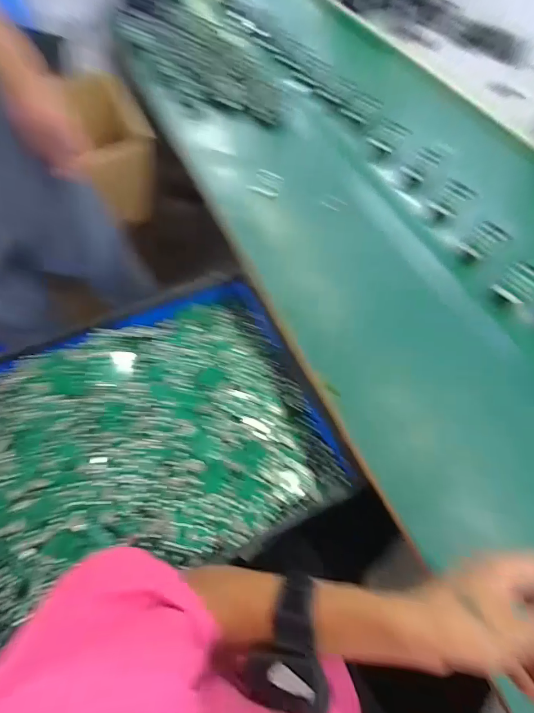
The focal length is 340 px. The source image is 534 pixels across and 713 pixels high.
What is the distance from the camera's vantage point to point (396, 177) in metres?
0.702

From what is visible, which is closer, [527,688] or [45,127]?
[527,688]

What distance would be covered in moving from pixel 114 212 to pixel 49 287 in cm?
26.4

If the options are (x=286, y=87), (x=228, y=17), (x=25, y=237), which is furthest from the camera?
(x=228, y=17)

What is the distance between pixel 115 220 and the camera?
903mm

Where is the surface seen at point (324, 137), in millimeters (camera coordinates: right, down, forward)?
(128, -488, 763)

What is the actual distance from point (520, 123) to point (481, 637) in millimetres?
1078

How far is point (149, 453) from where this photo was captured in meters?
0.515

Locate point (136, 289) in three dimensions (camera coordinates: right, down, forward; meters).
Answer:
(-0.372, -0.190, 0.969)

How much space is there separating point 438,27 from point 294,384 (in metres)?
1.215

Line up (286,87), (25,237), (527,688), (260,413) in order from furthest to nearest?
1. (286,87)
2. (25,237)
3. (260,413)
4. (527,688)

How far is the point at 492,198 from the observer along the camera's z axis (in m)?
0.676

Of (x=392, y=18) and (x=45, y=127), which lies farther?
(x=392, y=18)

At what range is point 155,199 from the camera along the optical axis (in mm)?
970

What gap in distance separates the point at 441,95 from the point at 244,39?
54.0 centimetres

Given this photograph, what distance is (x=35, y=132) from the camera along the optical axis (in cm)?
57.9

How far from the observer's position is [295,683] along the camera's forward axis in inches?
9.71

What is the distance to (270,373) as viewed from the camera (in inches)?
23.34

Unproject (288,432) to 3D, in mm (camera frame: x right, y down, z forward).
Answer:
(36, 125, 561)

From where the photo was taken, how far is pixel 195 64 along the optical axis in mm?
840

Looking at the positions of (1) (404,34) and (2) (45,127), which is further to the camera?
(1) (404,34)

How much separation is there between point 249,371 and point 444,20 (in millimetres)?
1245

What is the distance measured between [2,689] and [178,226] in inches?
39.97
